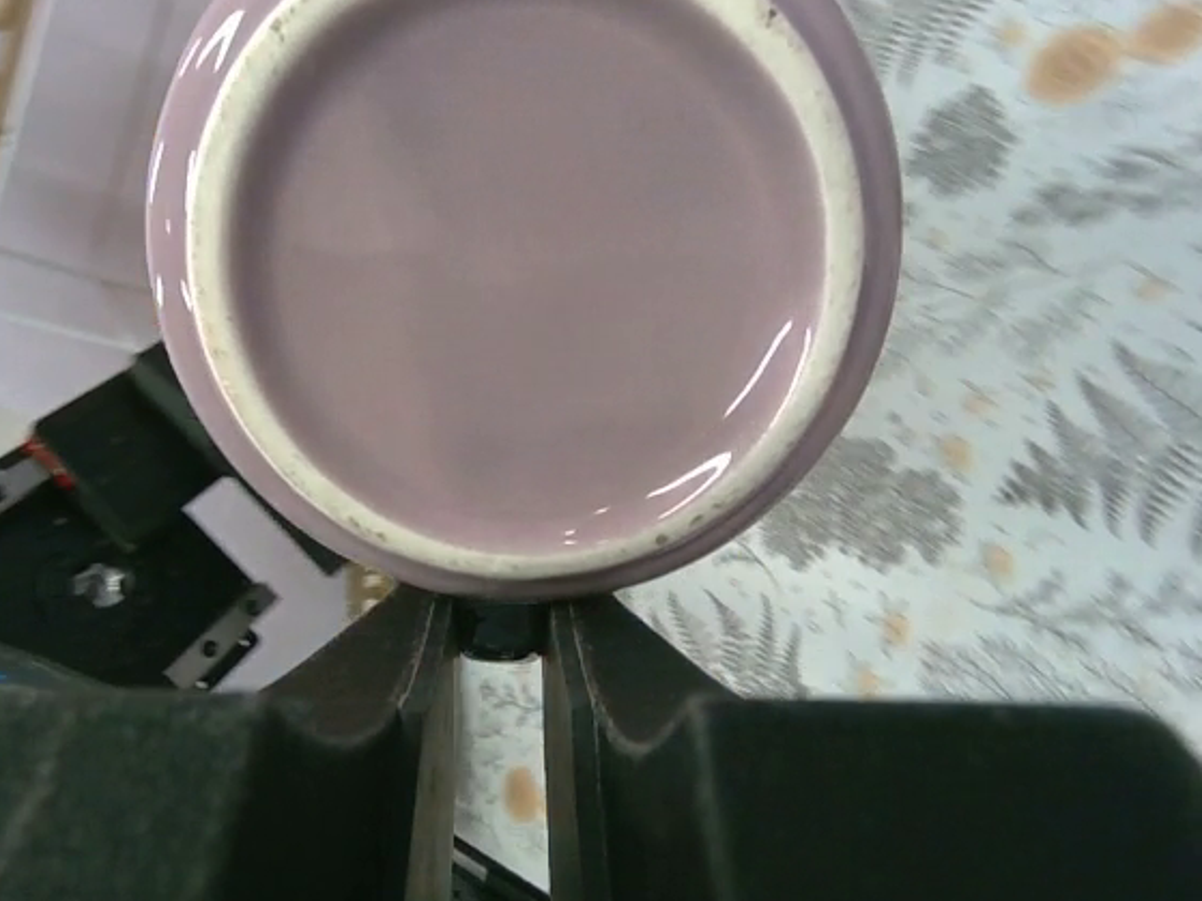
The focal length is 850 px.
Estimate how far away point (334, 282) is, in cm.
8.9
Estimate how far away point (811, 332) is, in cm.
9.1
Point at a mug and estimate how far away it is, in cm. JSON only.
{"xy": [525, 190], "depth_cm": 8.6}
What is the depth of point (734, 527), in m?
0.102
